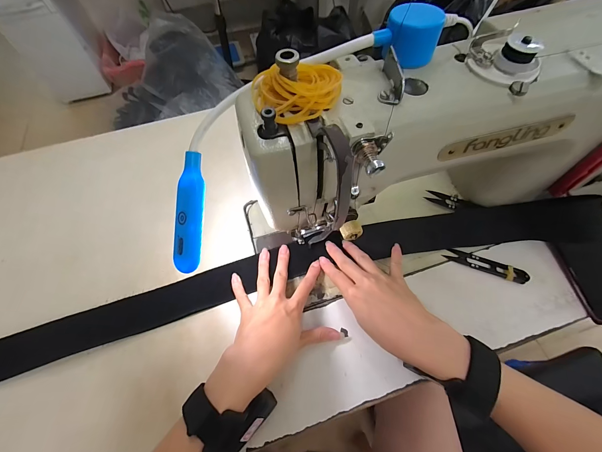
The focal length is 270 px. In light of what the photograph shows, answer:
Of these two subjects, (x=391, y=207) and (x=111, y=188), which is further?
(x=111, y=188)

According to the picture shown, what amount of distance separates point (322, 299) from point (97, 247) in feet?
1.11

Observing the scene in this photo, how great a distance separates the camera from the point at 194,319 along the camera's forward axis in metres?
0.35

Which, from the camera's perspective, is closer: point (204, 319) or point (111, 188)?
point (204, 319)

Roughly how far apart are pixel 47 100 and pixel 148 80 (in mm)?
733

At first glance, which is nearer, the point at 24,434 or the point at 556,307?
the point at 24,434

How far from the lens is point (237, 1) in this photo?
1581mm

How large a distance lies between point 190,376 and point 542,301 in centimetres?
44.0

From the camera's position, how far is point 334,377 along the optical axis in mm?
315

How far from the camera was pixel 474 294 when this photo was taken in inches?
13.79

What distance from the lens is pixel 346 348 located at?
1.070ft

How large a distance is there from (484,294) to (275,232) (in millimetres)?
287

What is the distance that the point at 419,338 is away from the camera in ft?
0.83

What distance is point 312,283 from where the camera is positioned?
0.34 metres

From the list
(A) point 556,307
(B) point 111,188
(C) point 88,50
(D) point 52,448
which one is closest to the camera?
(D) point 52,448

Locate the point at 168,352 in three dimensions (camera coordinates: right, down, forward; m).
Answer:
(-0.158, 0.152, 0.329)

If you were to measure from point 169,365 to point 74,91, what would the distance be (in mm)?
1980

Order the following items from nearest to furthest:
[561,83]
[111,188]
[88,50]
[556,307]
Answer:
[561,83] < [556,307] < [111,188] < [88,50]

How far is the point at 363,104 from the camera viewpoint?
201 mm

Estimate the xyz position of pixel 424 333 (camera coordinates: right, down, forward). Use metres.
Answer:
(0.114, 0.100, 0.254)

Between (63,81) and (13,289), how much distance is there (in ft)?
5.83

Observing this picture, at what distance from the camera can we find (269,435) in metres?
0.29

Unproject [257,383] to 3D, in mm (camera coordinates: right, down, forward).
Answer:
(-38, 138, 240)
